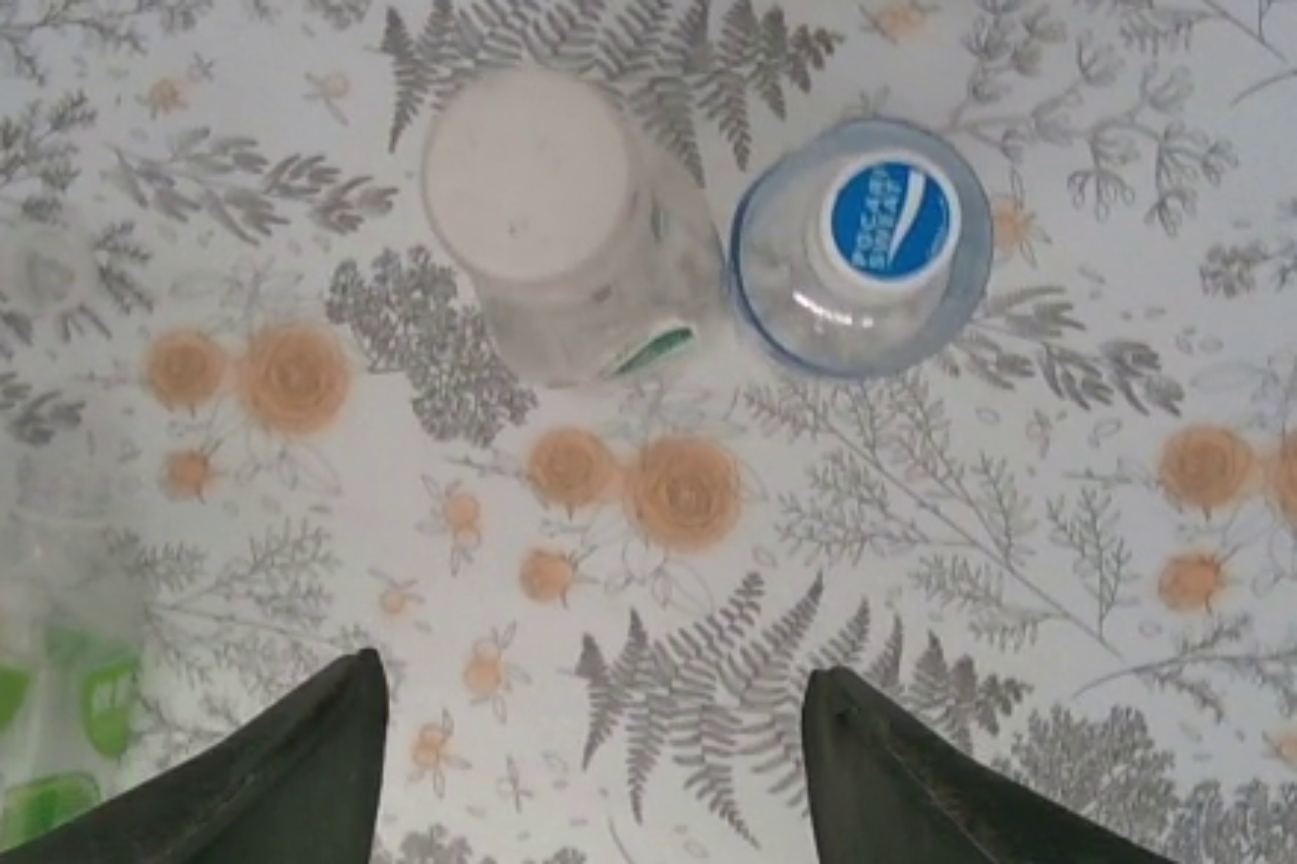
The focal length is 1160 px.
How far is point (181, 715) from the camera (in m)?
0.439
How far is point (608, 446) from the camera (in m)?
0.410
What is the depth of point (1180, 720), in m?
0.397
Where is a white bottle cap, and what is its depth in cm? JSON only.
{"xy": [885, 231], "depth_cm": 24.2}
